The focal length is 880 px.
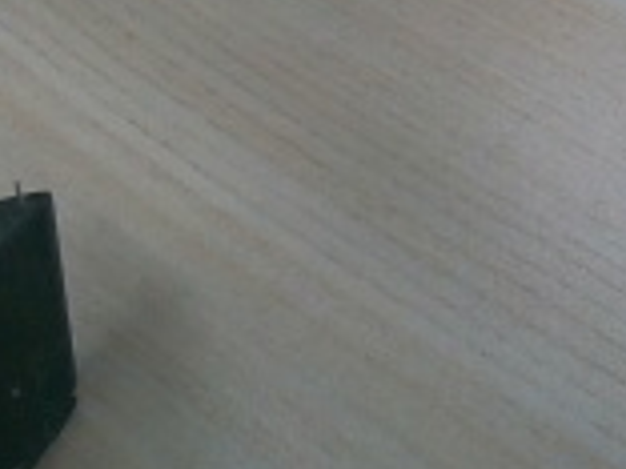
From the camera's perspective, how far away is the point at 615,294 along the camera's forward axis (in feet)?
0.326

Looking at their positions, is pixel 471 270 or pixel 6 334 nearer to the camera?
pixel 6 334

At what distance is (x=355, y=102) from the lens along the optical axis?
11.3 cm

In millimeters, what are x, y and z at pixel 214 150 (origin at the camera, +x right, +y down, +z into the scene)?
(-12, -11, 112)

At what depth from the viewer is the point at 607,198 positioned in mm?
104

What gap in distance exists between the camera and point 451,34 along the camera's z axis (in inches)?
4.53

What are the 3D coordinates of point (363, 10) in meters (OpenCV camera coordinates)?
(0.007, -0.031, 0.118)

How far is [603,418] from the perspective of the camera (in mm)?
95

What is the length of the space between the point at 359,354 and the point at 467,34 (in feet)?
0.150

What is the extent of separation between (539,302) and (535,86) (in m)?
0.029

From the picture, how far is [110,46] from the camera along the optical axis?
0.393 feet

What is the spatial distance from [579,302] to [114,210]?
2.25 inches

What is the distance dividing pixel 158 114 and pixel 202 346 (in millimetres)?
32

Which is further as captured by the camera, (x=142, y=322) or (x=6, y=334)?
(x=142, y=322)

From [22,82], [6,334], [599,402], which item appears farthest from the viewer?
[22,82]

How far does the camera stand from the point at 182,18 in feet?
0.395

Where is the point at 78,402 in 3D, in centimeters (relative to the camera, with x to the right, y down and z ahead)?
(-2.6, 1.8, 10.2)

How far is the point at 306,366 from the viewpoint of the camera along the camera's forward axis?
10.1 centimetres

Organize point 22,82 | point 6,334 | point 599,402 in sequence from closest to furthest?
point 6,334
point 599,402
point 22,82

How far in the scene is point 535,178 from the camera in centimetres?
10.6

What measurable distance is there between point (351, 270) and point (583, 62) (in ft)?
0.138

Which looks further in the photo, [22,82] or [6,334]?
[22,82]

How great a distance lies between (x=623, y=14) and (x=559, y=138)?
22 mm
